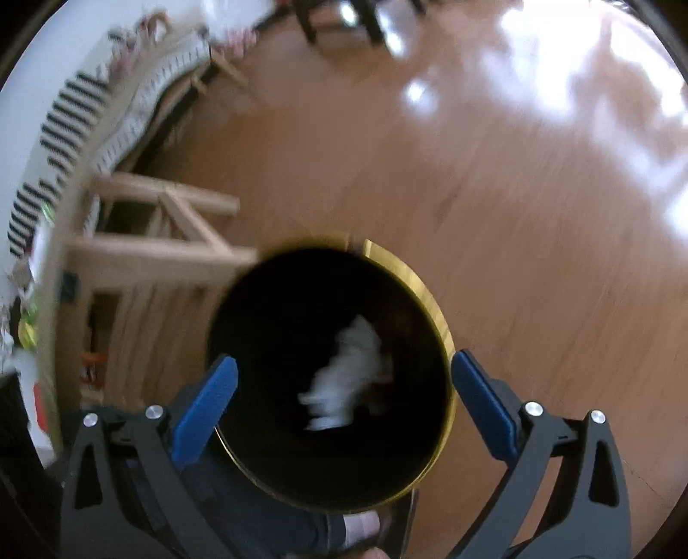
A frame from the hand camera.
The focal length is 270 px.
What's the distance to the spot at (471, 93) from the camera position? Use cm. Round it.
The depth is 48 centimetres.

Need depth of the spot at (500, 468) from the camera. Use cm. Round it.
The depth is 31 centimetres.

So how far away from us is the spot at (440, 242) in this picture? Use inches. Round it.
Around 18 inches.

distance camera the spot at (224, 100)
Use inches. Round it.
It's 38 inches away.

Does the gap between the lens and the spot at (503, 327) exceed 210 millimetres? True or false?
True.

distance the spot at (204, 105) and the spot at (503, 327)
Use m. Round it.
approx 1.68 metres

